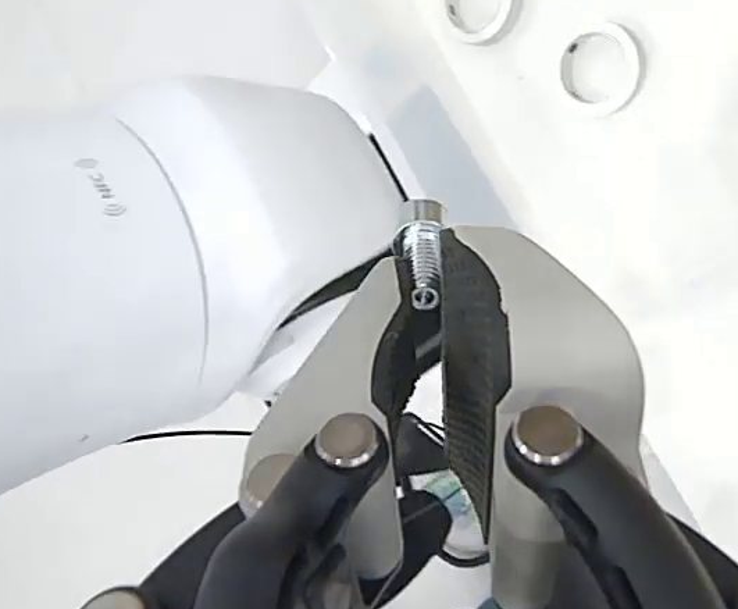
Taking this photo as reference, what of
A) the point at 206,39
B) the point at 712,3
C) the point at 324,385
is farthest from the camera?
the point at 206,39

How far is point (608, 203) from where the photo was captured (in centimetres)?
35.7

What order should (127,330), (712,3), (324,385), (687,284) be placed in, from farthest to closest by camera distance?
(127,330) > (687,284) > (712,3) > (324,385)

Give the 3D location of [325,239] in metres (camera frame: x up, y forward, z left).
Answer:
(0.043, 0.451, 0.031)

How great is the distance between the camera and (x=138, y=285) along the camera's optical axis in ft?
1.254

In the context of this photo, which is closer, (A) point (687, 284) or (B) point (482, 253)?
(B) point (482, 253)

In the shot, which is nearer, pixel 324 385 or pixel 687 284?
pixel 324 385

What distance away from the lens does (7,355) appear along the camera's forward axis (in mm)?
343

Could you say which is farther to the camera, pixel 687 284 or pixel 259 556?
pixel 687 284

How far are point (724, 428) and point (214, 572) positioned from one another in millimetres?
342

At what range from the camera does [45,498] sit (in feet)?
7.646

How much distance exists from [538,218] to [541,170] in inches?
1.14

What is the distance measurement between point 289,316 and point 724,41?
307 mm

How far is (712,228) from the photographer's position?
0.323 meters

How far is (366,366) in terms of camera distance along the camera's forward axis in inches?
4.10

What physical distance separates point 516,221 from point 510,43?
0.104 m

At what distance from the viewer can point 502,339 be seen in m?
0.102

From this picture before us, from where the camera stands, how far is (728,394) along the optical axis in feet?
1.109

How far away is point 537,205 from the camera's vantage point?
386mm

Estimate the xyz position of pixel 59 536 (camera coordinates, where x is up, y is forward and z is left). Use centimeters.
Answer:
(-73.2, 233.3, 98.5)

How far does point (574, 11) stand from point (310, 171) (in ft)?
0.661

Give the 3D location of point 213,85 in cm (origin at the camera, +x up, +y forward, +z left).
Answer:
(14.3, 45.4, 10.4)

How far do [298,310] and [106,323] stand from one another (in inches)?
4.78
